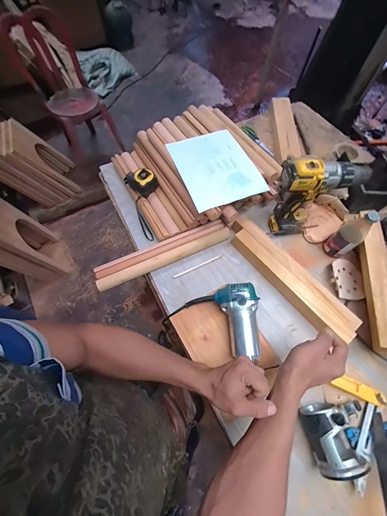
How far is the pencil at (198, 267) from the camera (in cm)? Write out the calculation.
Edges: (173, 278), (223, 255)
Physical span across the line of sight ≈ 15.9 cm
Span in pixels = sqrt((223 - 173)^2 + (278 - 255)^2) = 55 px
Focal length ≈ 220 px
Distance from the camera = focal length * physical span / span in pixels = 220 * 15.9 / 55 = 63.6 cm
